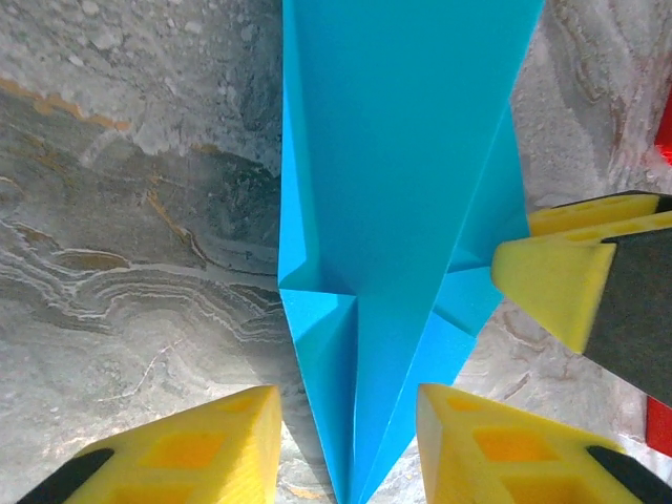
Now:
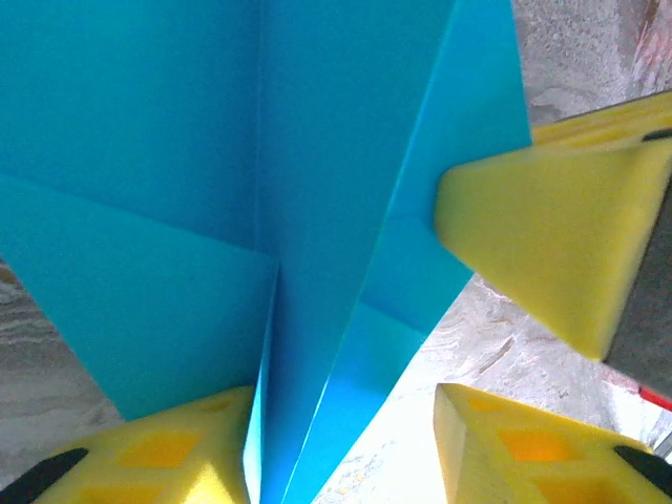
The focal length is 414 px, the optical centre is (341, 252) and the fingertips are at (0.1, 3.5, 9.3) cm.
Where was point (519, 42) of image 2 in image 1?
[524, 168]
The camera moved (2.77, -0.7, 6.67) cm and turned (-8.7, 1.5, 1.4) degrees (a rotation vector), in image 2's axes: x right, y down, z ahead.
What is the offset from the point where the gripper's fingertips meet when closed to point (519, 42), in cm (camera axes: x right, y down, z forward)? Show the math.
Same point in image 1: (524, 168)
Lens distortion: small
Corrected for the turn = (524, 168) rotated by (8.7, -1.5, -1.4) degrees = (516, 97)
Shift in y = 97 - 42 = 55 px
Pixels from centre = 97 - 252 = -155 px
Depth = (focal length * move down - pixels from centre * move ahead) / shift = (414 * (-0.7) - (-155) * 6.67) / 55 = (-289.8 - (-1033.85)) / 55 = 744.05 / 55 = 13.5 cm
Right of the camera ~ 5.9 cm
Down from the camera ~ -7.0 cm
From the fingertips = (right, down, depth) - fingertips = (5.9, -7.0, 13.5) - (0.1, 3.5, 9.3) = (5.8, -10.5, 4.2) cm
Between the fingers? no
